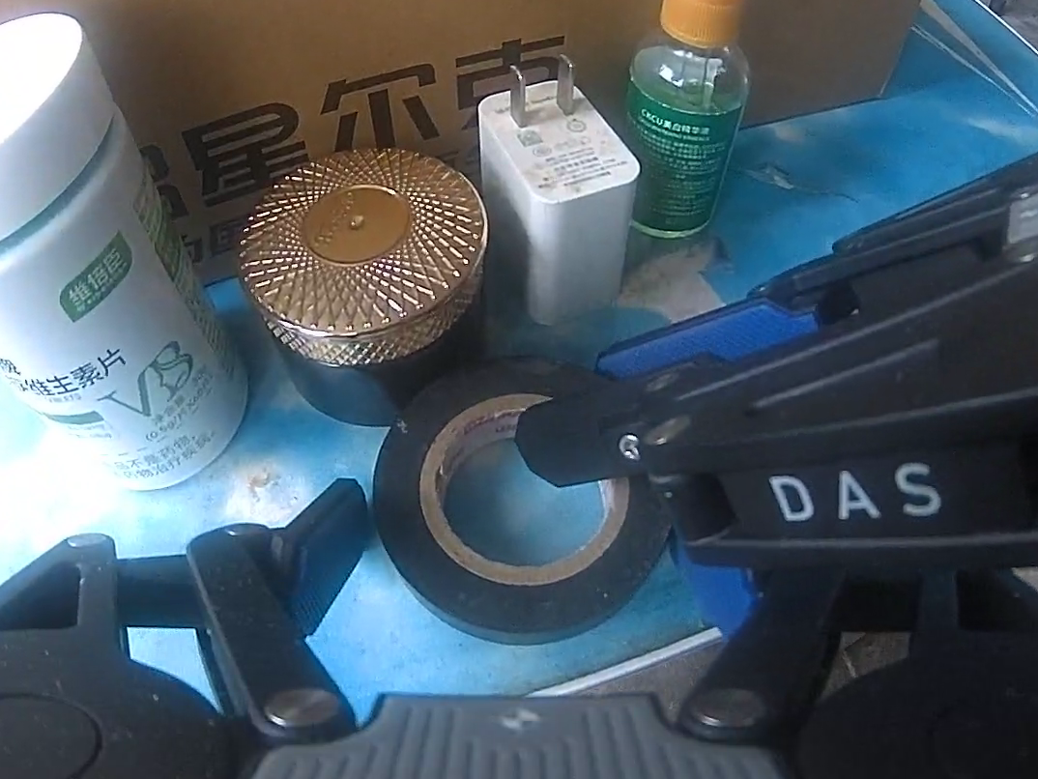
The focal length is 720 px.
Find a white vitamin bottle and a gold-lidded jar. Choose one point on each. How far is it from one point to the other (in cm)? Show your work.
White vitamin bottle: pixel (55, 259), depth ≈ 10.6 cm
Gold-lidded jar: pixel (366, 268), depth ≈ 15.3 cm
Gap in the image plane ≈ 4.7 cm
Depth gap = 15.3 - 10.6 = 4.7 cm
Straight-line distance = √(gap in the image plane² + depth gap²) = √(4.7² + 4.7²) = 6.6 cm
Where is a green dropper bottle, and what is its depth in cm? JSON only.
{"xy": [690, 114], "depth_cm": 17.8}
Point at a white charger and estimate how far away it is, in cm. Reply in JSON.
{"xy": [559, 192], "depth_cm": 16.2}
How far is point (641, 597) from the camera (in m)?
0.155
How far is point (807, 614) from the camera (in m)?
0.075
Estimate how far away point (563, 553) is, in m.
0.158
